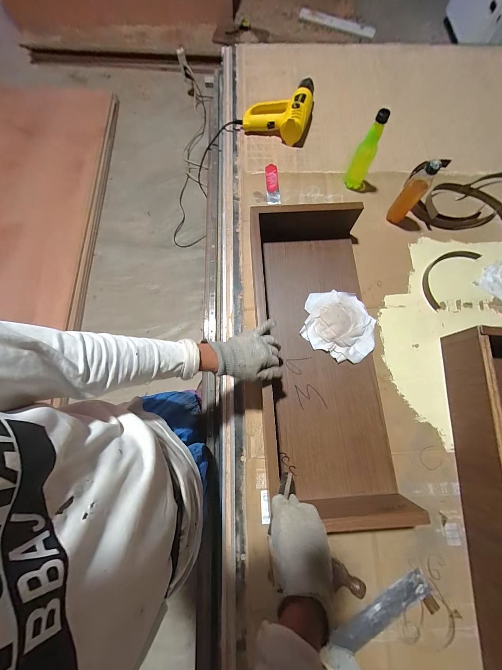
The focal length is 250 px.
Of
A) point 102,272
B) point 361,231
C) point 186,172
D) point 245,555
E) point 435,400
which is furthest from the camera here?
point 186,172

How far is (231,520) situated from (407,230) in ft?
2.95

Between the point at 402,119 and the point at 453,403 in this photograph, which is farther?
the point at 402,119

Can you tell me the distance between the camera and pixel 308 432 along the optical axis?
0.57 meters

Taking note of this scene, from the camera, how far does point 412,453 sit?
0.58 metres

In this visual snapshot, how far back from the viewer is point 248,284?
2.271ft

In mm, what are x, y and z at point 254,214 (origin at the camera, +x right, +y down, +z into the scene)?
(8, -302, 619)

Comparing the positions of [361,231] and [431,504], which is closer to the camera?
[431,504]

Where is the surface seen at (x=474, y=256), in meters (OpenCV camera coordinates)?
(0.630, -0.219, 0.694)

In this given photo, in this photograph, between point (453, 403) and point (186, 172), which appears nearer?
point (453, 403)

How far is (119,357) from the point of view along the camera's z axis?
34.2cm

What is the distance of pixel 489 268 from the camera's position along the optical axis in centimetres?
68.1

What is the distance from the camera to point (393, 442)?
0.58m

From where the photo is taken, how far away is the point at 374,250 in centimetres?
71.4

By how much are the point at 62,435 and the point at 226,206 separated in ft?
2.51

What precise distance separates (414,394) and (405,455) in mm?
145

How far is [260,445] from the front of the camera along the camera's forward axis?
1.912ft

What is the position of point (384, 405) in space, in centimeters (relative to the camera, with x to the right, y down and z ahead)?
(32.0, 16.9, 59.3)

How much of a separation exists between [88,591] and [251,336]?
1.242 feet

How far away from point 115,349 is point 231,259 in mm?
492

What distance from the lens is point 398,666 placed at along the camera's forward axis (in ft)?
1.58

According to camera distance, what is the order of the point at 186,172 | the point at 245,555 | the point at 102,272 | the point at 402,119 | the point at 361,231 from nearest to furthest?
the point at 245,555, the point at 361,231, the point at 402,119, the point at 102,272, the point at 186,172

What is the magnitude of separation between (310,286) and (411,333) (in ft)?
0.97
